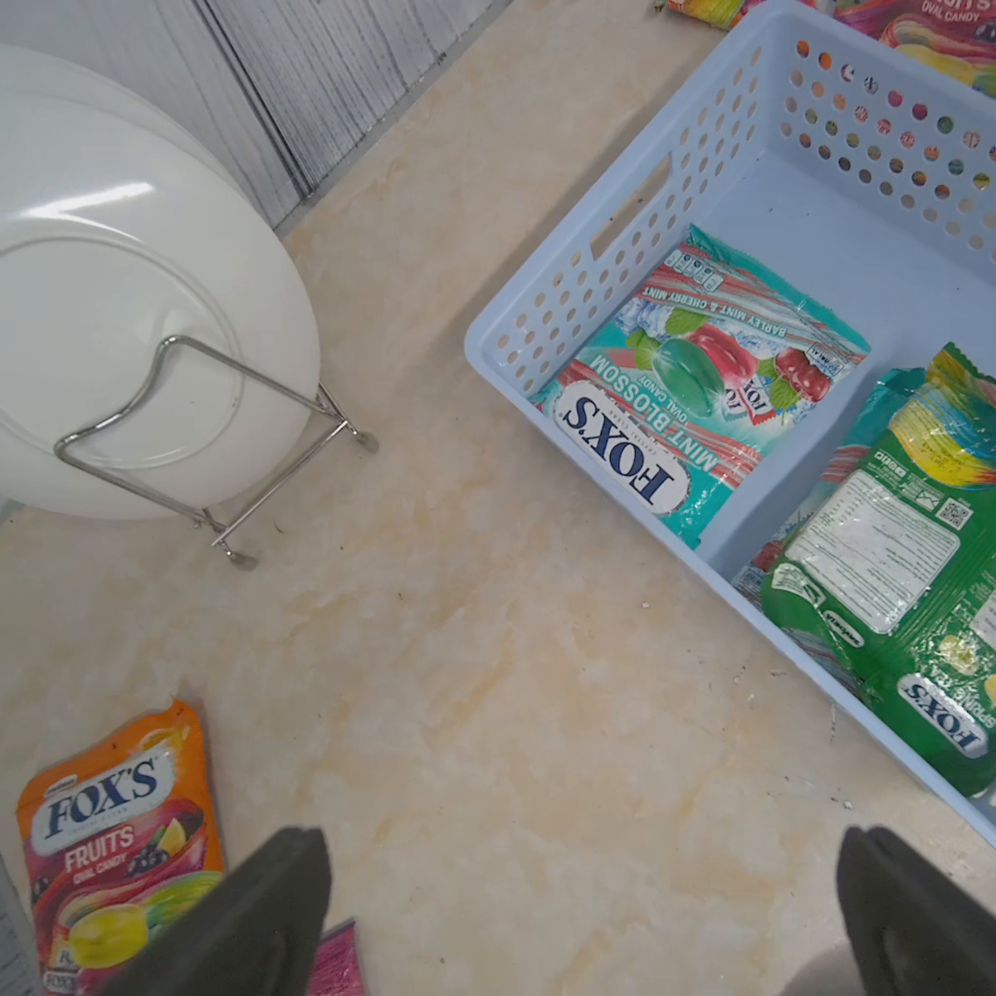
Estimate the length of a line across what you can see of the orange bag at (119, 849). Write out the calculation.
True size: about 12.2 cm
Endpoints: (27, 864), (216, 834)
Apparent size = sqrt((216 - 27)^2 + (864 - 834)^2) = 191 px
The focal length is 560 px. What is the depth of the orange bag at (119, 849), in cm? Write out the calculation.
Depth = focal length * true size / apparent size = 560 * 12.2 / 191 = 35.8 cm
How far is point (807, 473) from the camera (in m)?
0.32
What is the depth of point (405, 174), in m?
0.42
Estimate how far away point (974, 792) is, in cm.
25.1
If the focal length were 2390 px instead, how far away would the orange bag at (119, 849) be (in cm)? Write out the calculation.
Depth = focal length * true size / apparent size = 2390 * 12.2 / 191 = 152.7 cm
